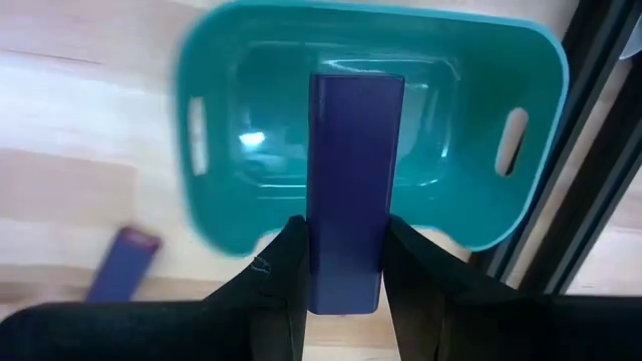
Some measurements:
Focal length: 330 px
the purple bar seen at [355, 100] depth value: 85 mm
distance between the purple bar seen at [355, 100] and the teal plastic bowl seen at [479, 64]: 122 mm
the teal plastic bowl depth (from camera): 172 mm
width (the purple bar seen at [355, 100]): 24 mm
